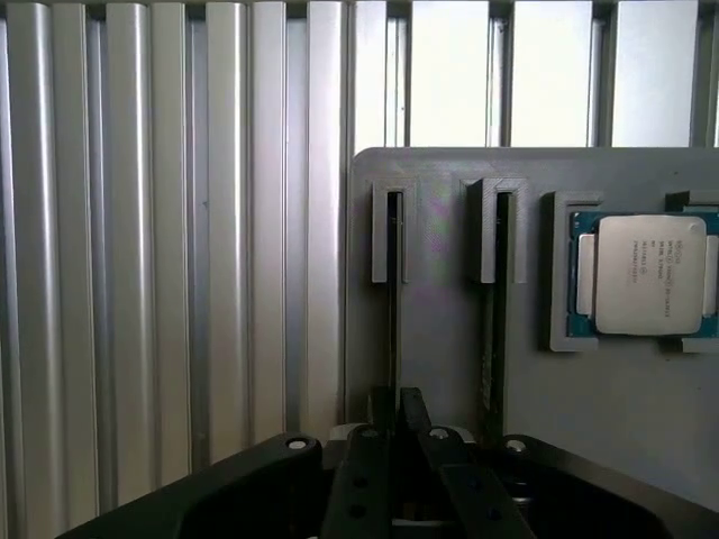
3D dist the grey holder located at column 439, row 338 to the silver processor located at column 648, row 276:
76mm
the ram located at column 394, row 295 ↔ the point at column 21, row 51 distance:
183mm
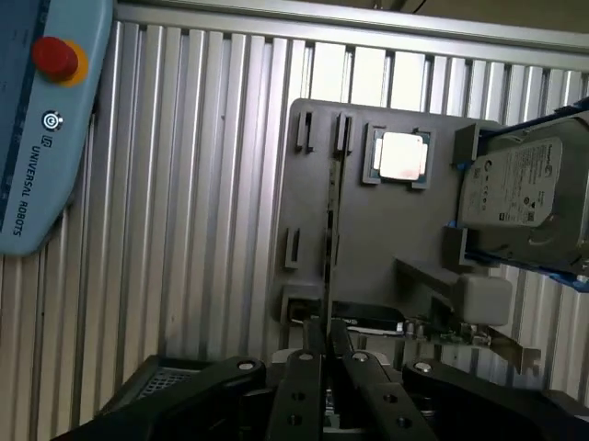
3D dist the grey holder located at column 368, row 249 to the point at column 334, row 129:
120mm
the point at column 285, row 401 ↔ the point at column 286, row 104 distance:
313mm
